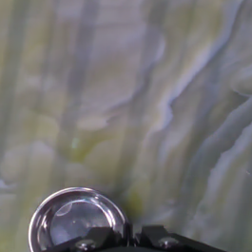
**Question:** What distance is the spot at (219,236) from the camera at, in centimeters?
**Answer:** 27.6 cm.

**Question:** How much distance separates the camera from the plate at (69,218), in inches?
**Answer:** 10.5 in.

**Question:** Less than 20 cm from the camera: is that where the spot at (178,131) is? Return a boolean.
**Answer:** False

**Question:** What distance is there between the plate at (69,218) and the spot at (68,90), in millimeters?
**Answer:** 78 mm.

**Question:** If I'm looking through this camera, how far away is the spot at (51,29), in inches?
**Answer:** 10.0 in.

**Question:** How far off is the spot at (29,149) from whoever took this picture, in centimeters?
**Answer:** 26.6 cm.

